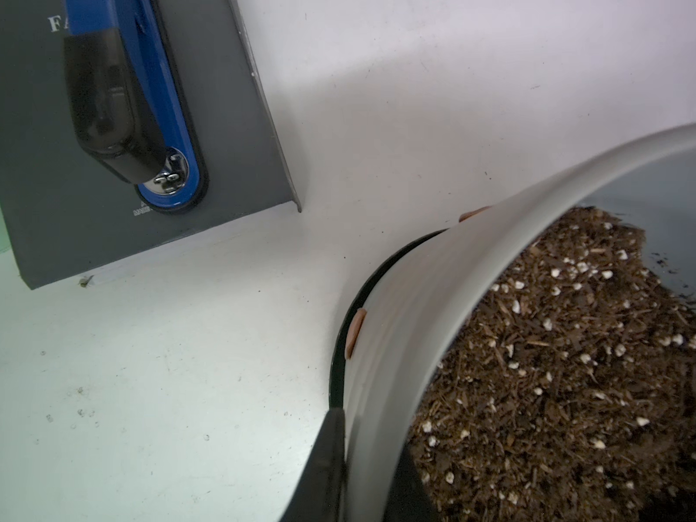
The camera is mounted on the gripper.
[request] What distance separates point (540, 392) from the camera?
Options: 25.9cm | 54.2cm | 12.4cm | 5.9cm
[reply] 12.4cm
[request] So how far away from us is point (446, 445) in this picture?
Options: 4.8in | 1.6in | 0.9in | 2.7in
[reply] 4.8in
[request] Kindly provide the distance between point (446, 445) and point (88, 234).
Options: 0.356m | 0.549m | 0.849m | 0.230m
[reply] 0.230m
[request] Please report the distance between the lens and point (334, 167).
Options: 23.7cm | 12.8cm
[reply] 23.7cm
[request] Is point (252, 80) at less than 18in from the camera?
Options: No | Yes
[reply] Yes
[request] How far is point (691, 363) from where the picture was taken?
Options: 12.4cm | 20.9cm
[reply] 12.4cm
